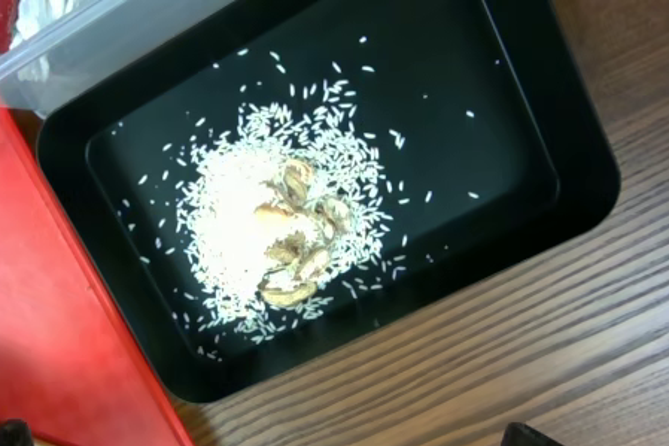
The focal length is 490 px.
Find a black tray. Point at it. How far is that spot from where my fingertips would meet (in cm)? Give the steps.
Where the fingertips would meet: at (264, 445), depth ≈ 9.5 cm
Black tray: at (508, 134), depth ≈ 27.5 cm
Forward = object depth - fingertip depth = 27.5 - 9.5 = 18.0 cm
Right of the fingertips ≈ 13.9 cm
Down from the fingertips ≈ -11.0 cm
Distance = √(forward² + right² + down²) = √(18.0² + 13.9² + (-11.0)²) = 25.3 cm
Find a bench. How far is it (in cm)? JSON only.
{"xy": [465, 390], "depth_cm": 30.8}
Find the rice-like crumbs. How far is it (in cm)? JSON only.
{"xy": [270, 224], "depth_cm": 29.1}
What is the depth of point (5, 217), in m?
0.314
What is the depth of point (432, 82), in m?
0.273
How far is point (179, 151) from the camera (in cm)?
29.4
